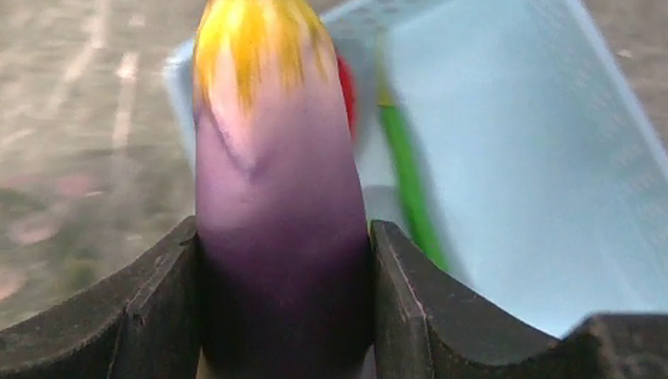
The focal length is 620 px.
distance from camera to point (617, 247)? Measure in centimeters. 34.4 cm.
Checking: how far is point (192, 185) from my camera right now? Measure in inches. 16.8 in.
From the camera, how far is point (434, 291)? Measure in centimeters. 9.7 cm.
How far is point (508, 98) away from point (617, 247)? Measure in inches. 4.1 in.
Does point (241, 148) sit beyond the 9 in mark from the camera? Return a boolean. False
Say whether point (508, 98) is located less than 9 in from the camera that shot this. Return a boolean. False
